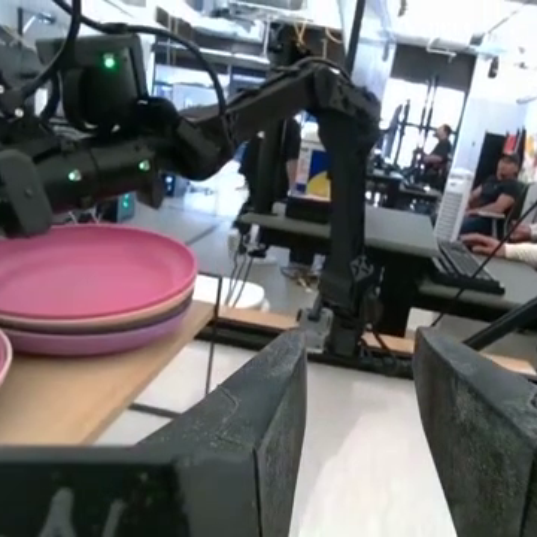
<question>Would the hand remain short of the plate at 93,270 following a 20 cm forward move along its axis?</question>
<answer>yes</answer>
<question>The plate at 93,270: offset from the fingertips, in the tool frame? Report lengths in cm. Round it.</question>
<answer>The fingertips will meet the plate at 93,270 after a gripper-frame move of 22 cm to the left, 10 cm down and 33 cm forward.</answer>
